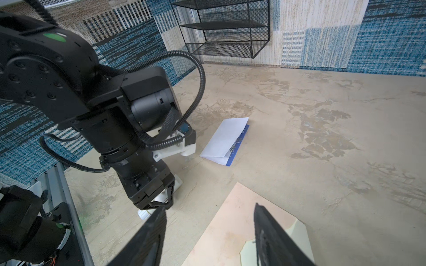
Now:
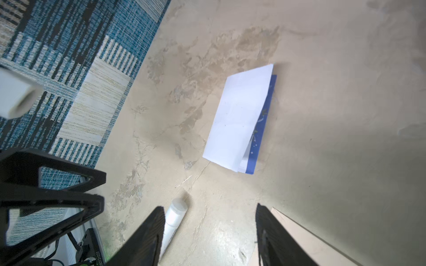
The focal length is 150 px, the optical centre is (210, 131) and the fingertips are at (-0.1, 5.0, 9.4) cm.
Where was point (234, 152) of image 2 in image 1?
[219, 154]
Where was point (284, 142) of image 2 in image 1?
[248, 153]
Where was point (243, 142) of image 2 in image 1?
[225, 149]
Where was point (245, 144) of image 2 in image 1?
[226, 150]
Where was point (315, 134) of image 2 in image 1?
[262, 152]
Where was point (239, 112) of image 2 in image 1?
[228, 135]
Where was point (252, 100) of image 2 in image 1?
[236, 130]
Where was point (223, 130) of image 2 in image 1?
[215, 143]
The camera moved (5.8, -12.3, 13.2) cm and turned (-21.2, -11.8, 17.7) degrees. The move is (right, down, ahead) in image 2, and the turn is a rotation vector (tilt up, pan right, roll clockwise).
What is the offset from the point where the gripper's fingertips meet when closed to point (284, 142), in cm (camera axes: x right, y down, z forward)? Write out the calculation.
Same point in image 1: (248, 153)
Lens distortion: small
With the camera's turn undone = (248, 153) rotated by (21.2, 11.8, -17.7) degrees = (281, 77)
Disparity in y = 77 − 142 = -65 px
Pixels from centre = 77 − 131 = -54 px
Depth = (focal length × move down − pixels from centre × move ahead) / disparity = (150 × (-12.3) − (-54) × 13.2) / (-65) = (-1845 − (-712.8)) / (-65) = -1132.2 / (-65) = 17.4 cm
Right of the camera = (x − centre x) × depth / focal length = (284 − 210) × 17.4 / 150 = 8.6 cm
Down from the camera = (y − centre y) × depth / focal length = (142 − 131) × 17.4 / 150 = 1.3 cm
Offset = (right, down, depth) − fingertips = (8.6, 1.3, 17.4) − (-0.1, 5.0, 9.4) = (8.7, -3.7, 8.0) cm
Would closing now pinch that exact spot? no
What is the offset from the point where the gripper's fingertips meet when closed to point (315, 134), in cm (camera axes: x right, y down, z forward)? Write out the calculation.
Same point in image 1: (262, 152)
Lens distortion: small
With the camera's turn undone = (262, 152) rotated by (21.2, 11.8, -17.7) degrees = (298, 71)
Disparity in y = 71 − 134 = -63 px
Pixels from centre = 71 − 131 = -60 px
Depth = (focal length × move down − pixels from centre × move ahead) / disparity = (150 × (-12.3) − (-60) × 13.2) / (-63) = (-1845 − (-792)) / (-63) = -1053 / (-63) = 16.7 cm
Right of the camera = (x − centre x) × depth / focal length = (315 − 210) × 16.7 / 150 = 11.7 cm
Down from the camera = (y − centre y) × depth / focal length = (134 − 131) × 16.7 / 150 = 0.3 cm
Offset = (right, down, depth) − fingertips = (11.7, 0.3, 16.7) − (-0.1, 5.0, 9.4) = (11.8, -4.7, 7.3) cm
Would closing now pinch that exact spot? no
